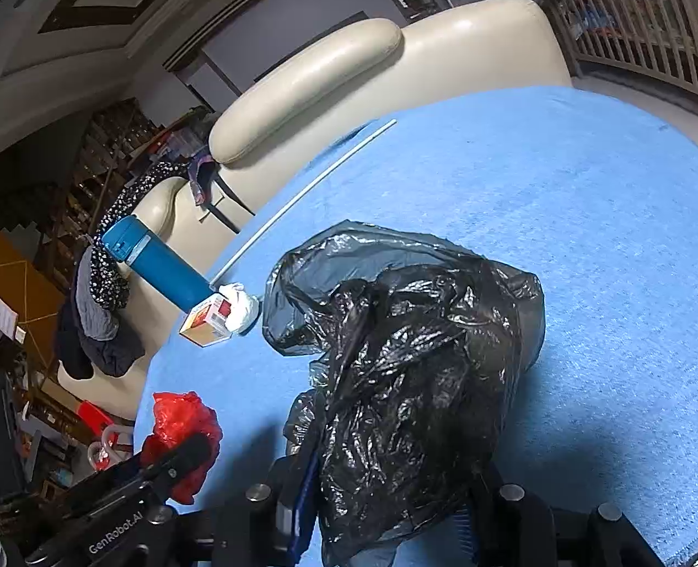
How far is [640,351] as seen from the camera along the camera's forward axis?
0.129 metres

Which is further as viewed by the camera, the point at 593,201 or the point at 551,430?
the point at 593,201

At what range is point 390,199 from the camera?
408 mm

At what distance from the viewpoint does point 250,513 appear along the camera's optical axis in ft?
0.204

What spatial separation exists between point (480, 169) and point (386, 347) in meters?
0.321

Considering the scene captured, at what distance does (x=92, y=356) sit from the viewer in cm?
103.8

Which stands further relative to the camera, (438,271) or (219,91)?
(219,91)

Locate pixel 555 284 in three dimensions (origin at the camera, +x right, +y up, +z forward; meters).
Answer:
(0.134, 0.004, 0.193)

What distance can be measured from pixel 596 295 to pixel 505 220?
11.2 centimetres

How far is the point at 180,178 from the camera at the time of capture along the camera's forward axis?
0.954m

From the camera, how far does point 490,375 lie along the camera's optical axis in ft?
0.279

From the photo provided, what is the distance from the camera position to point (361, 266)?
11.1 centimetres

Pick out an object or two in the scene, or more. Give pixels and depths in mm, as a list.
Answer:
- crumpled black plastic bag (408, 380): 86 mm

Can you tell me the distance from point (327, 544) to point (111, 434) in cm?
203.4

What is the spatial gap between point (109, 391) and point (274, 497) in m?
1.850

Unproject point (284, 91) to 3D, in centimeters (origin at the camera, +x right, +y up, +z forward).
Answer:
(-14.9, 43.0, 66.0)

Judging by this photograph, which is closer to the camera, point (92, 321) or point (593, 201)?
point (593, 201)

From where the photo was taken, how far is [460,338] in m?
0.088
